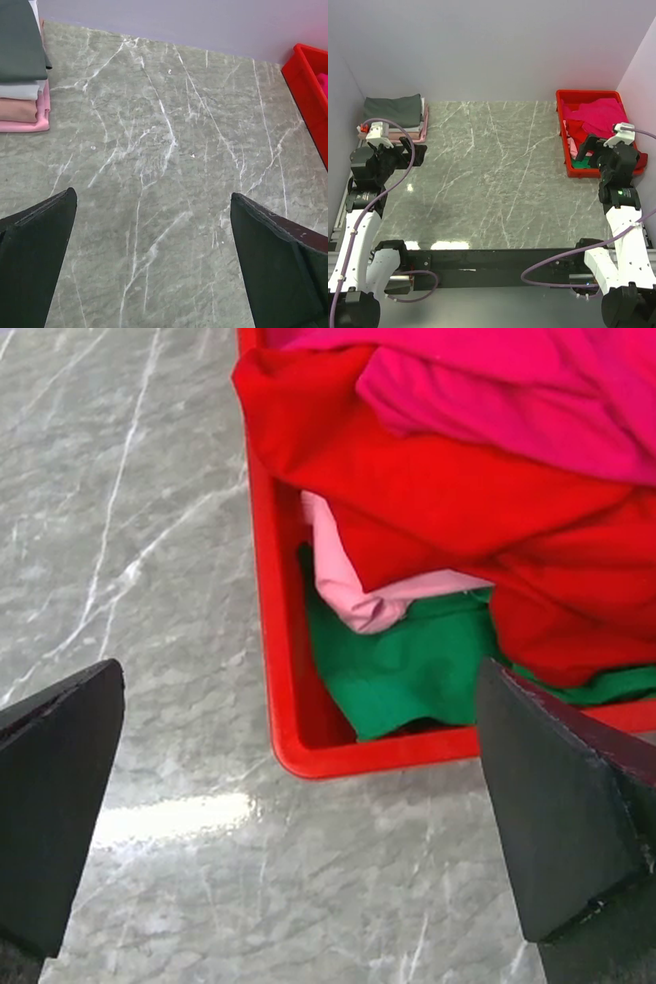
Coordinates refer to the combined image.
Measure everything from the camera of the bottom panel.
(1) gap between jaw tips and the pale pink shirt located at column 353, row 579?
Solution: roughly 19.5 centimeters
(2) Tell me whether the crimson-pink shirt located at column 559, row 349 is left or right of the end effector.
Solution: right
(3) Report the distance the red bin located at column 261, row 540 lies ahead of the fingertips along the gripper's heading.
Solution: roughly 16.2 centimeters
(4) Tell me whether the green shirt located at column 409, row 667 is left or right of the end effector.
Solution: right
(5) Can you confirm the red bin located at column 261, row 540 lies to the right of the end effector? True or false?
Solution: false
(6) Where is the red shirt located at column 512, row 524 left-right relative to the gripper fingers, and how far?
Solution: right by 9.9 centimeters
